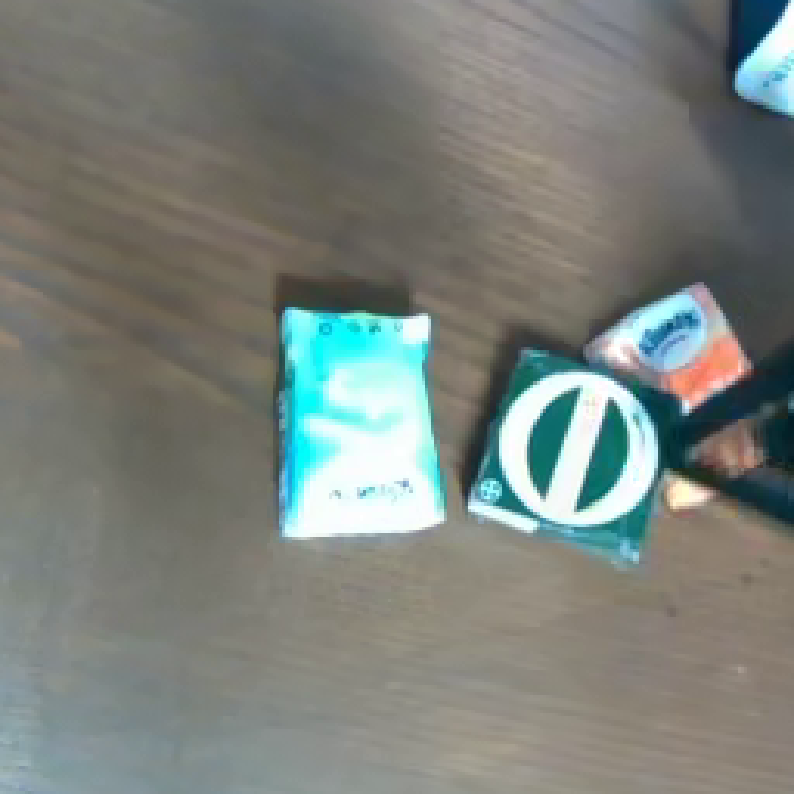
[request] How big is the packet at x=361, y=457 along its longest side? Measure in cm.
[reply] 7.3
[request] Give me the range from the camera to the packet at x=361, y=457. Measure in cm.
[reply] 33.3
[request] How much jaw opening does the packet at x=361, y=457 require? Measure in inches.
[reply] 1.9
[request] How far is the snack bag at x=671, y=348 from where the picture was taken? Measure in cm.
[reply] 39.1
